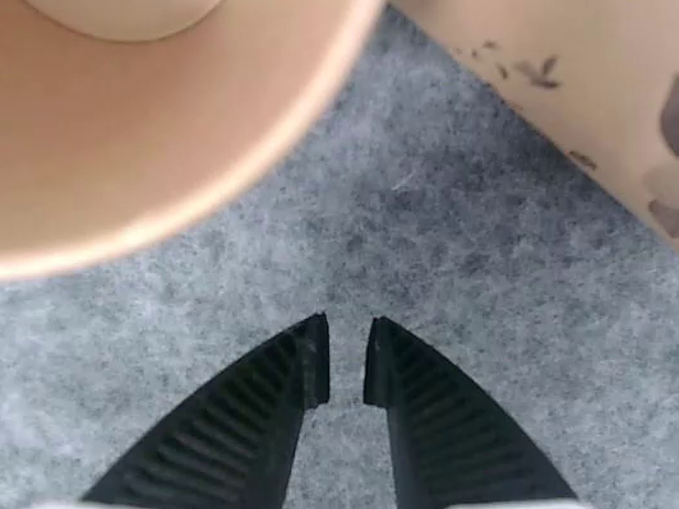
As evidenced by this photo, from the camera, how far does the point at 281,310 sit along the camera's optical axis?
138 mm

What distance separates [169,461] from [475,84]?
0.318 ft

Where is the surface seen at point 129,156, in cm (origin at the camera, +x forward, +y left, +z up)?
(7.1, 2.5, 1.2)

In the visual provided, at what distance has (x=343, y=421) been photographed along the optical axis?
14.4cm

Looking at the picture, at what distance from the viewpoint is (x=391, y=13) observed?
0.124 m

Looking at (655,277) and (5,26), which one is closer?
(5,26)

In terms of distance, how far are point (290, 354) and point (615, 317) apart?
3.23 inches

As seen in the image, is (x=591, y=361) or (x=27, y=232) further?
(x=591, y=361)

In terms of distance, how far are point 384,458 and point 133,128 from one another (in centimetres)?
10.3

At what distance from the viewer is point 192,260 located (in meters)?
0.135

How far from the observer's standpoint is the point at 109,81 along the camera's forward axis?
0.103 meters

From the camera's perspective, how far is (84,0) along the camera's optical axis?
12.0 cm

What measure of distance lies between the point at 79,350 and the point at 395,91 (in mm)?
94

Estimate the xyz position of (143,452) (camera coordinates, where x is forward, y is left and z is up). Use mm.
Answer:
(90, 29, -30)

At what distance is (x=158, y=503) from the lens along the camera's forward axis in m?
0.081

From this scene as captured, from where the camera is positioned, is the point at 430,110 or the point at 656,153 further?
the point at 430,110

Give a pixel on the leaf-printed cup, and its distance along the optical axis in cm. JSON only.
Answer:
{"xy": [589, 65], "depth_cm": 7.5}

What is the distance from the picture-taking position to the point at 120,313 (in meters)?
0.137

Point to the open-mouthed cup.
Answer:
[143,128]
